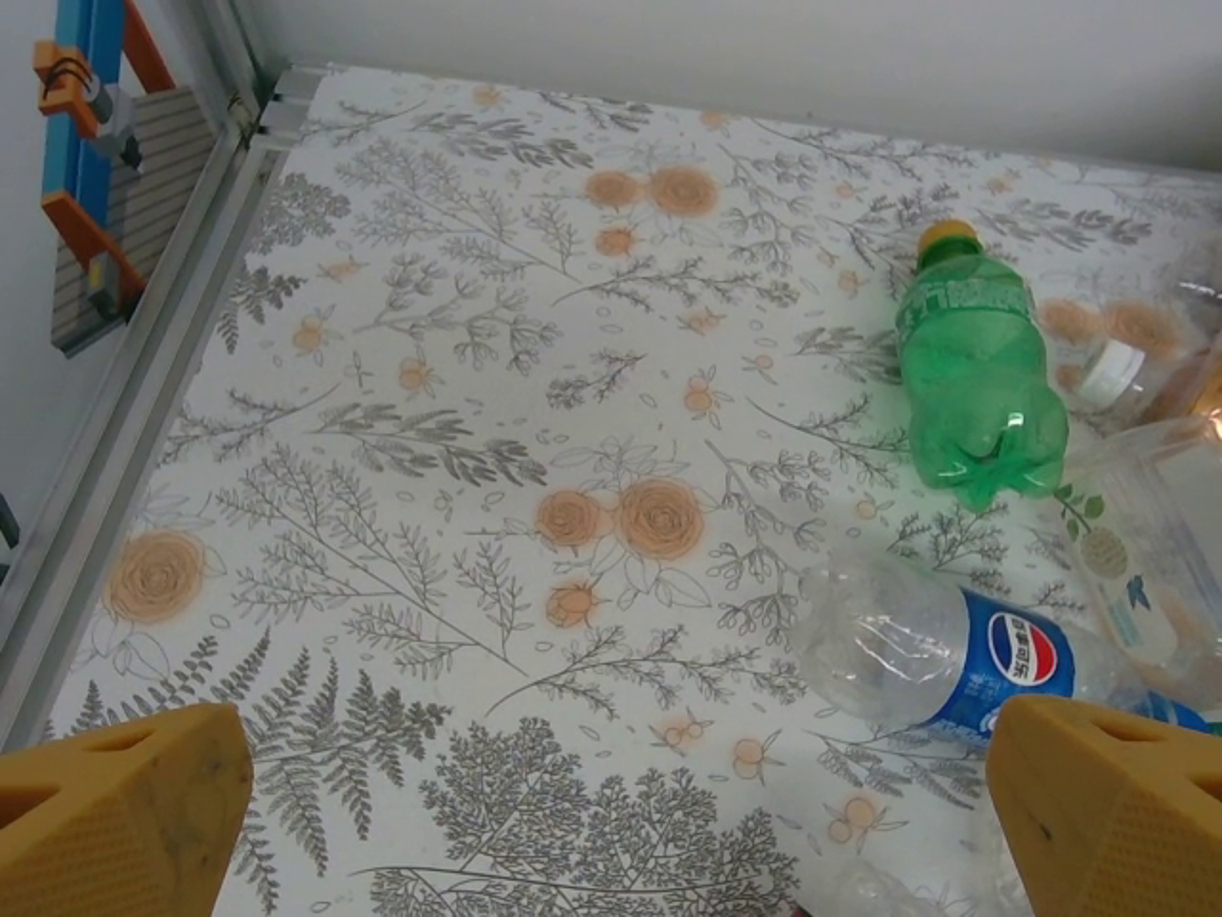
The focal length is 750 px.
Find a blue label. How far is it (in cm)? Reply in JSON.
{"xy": [1020, 654], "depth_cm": 26.2}
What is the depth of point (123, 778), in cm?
7.2
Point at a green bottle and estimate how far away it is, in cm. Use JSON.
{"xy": [990, 425], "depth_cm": 30.1}
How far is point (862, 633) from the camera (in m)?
0.26
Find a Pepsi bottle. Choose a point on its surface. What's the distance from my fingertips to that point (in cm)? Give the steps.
Where the fingertips would meet: pixel (618, 738), depth: about 9.3 cm
Pepsi bottle: pixel (905, 648), depth: about 26.0 cm
Ahead = object depth - fingertip depth = 26.0 - 9.3 = 16.7 cm
Right of the fingertips: about 10.4 cm
Down from the fingertips: about 3.1 cm
Distance = sqrt(ahead^2 + right^2 + down^2) = sqrt(16.7^2 + 10.4^2 + 3.1^2) = 19.9 cm
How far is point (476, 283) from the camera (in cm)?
39.3
